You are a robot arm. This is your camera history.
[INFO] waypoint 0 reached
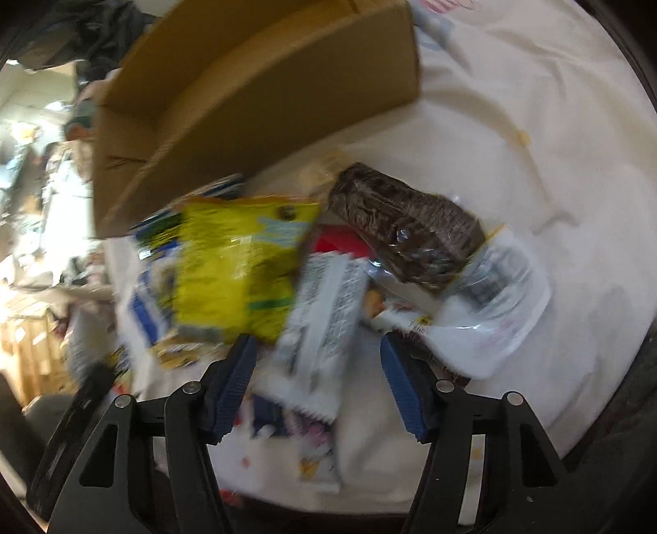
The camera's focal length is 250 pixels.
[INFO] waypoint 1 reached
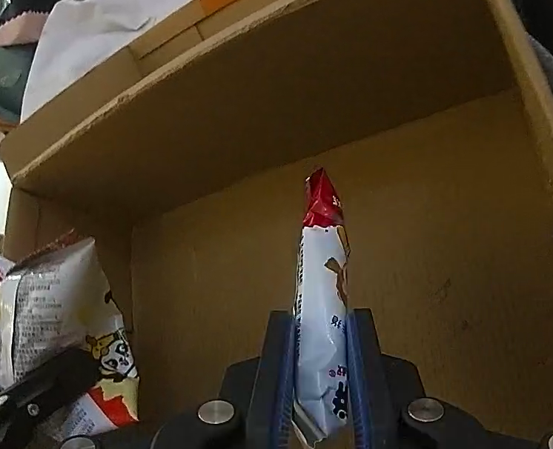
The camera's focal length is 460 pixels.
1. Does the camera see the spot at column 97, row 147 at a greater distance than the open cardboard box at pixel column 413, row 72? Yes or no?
Yes
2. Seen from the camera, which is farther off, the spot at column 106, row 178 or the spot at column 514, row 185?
The spot at column 106, row 178
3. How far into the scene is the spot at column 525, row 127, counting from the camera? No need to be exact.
18 centimetres
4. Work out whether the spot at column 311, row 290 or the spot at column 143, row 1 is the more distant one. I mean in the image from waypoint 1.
The spot at column 143, row 1
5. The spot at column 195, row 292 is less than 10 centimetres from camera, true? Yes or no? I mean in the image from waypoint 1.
No
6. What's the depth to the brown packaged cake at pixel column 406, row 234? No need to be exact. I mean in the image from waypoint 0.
11 centimetres
